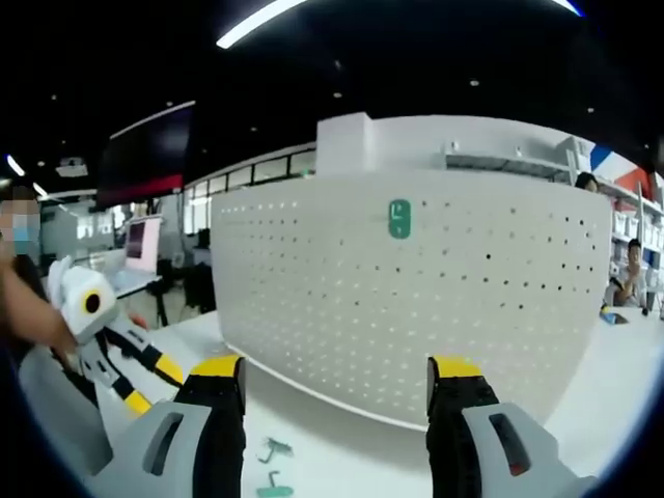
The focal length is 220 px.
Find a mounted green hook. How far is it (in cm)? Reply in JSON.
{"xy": [399, 219], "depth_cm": 23.8}
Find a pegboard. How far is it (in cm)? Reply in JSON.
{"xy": [415, 291], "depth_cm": 24.0}
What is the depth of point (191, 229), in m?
4.379
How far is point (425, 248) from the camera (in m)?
0.228
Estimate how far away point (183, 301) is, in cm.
240.4
